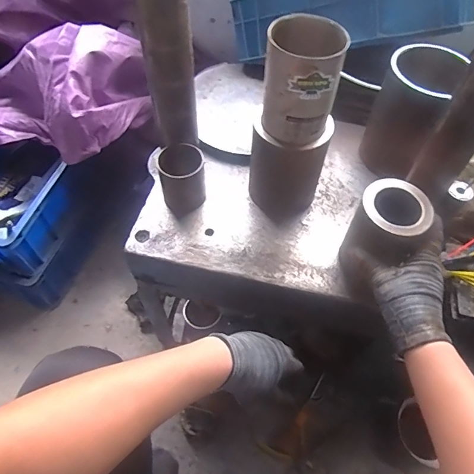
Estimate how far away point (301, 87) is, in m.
0.456
